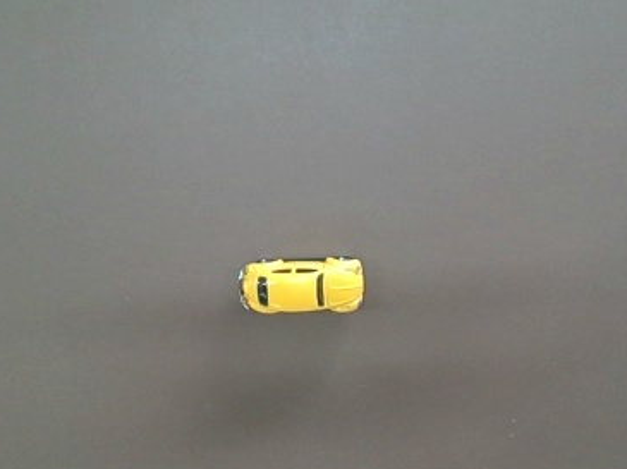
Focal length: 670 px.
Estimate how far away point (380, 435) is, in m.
0.639
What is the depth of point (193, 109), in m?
0.569
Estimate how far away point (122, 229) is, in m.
0.594
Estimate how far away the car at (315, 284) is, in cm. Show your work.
Physical size ≈ 10.8 cm
Edge pixels: (241, 286), (364, 283)
Size in the image = sqrt((364 - 241)^2 + (286 - 283)^2) = 123 px
Distance = focal length * physical size / size in the image = 670 * 10.8 / 123 = 58.8 cm
